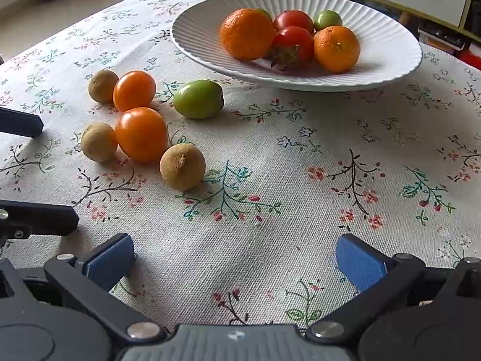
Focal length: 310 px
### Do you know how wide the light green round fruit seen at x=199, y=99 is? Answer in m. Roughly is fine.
~0.03 metres

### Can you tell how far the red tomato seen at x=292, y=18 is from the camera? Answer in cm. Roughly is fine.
~25 centimetres

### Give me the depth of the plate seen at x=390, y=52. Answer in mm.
~222 millimetres

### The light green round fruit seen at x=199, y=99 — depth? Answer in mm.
~199 millimetres

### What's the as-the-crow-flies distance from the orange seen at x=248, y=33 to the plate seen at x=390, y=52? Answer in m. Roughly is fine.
~0.12 metres

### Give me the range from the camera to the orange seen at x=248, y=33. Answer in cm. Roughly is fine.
~21 centimetres

